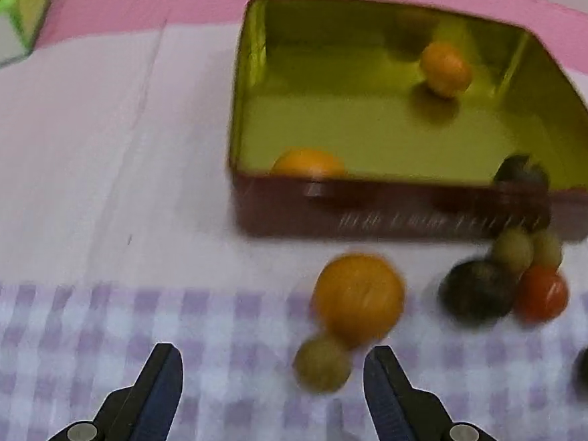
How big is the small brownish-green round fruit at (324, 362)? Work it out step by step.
True size ≈ 2.4 cm
Edges: (302, 385), (343, 344)
Apparent size = √((343 - 302)² + (385 - 344)²) = 58 px
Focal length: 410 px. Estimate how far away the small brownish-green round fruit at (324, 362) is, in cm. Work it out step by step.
Distance = focal length · true size / apparent size = 410 · 2.4 / 58 = 17.0 cm
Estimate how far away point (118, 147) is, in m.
0.251
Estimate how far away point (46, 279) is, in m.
0.206
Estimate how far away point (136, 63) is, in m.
0.297
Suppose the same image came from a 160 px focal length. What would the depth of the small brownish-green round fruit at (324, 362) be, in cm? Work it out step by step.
Distance = focal length · true size / apparent size = 160 · 2.4 / 58 = 6.6 cm
